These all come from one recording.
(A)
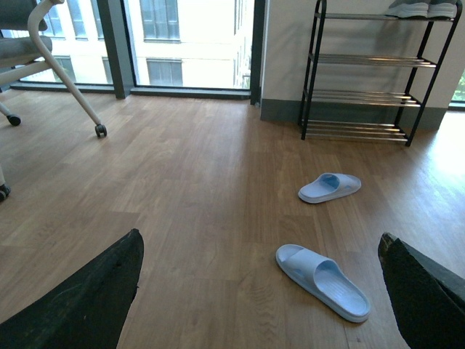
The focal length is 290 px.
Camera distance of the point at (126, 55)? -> About 1.774 m.
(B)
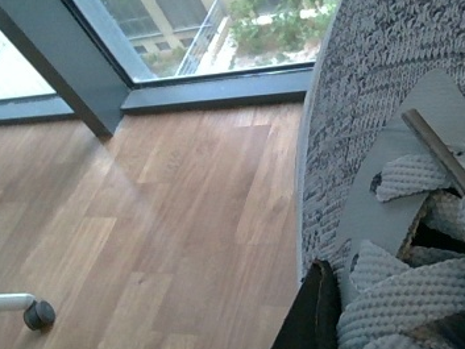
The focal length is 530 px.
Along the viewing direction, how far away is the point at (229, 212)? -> About 1.064 m.
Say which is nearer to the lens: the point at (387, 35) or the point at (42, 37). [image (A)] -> The point at (42, 37).
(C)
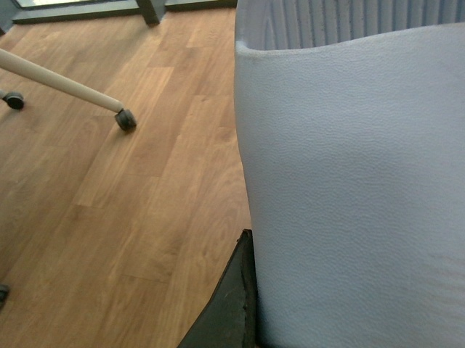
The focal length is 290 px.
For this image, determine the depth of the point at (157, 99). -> About 0.884 m.
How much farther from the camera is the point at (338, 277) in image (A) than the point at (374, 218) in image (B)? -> 0.569 m.
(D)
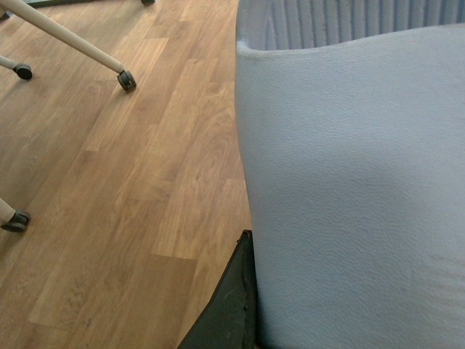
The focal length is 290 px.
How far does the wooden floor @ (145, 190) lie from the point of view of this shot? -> About 0.683 m.
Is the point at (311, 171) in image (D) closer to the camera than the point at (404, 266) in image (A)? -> Yes.
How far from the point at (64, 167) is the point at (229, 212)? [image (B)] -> About 0.592 m.
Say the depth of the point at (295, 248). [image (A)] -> About 0.731 m.
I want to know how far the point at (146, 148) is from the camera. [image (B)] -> About 1.343 m.
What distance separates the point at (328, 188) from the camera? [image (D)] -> About 0.064 m.
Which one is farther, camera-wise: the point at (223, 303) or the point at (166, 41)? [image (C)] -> The point at (166, 41).
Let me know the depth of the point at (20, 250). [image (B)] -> About 1.280 m.
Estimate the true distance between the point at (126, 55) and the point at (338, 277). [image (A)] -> About 1.735 m.
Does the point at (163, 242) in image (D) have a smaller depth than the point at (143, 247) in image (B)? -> Yes.
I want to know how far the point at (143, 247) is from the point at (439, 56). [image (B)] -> About 1.051 m.
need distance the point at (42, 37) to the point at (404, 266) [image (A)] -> About 1.342 m.
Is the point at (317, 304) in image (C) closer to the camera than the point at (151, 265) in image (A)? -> Yes.
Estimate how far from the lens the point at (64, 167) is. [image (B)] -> About 1.449 m.
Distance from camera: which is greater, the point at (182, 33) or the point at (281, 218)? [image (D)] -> The point at (182, 33).
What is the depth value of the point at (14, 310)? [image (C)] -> About 0.597 m.
